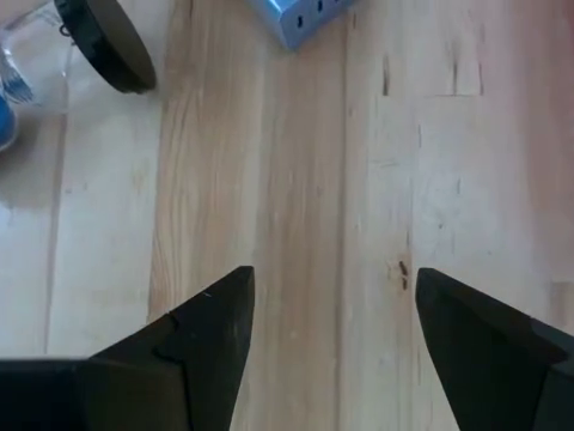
- Can you tell me which is farther away, point (96, 275) or point (116, 25)?
- Point (96, 275) is the more distant one.
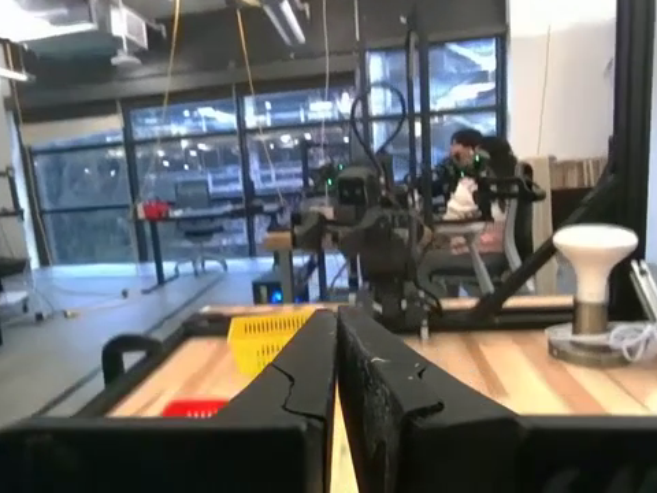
- Can you tell me which is farther away, point (196, 180) or point (620, 291)?
- Point (196, 180) is the more distant one.
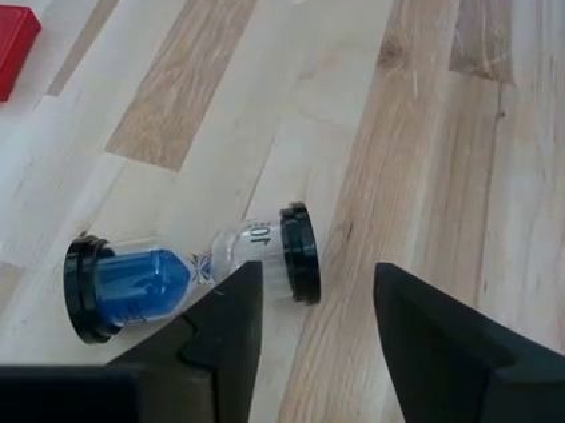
- Can you tell me which is farther away, point (377, 31) or point (66, 266)?
- Point (377, 31) is the more distant one.
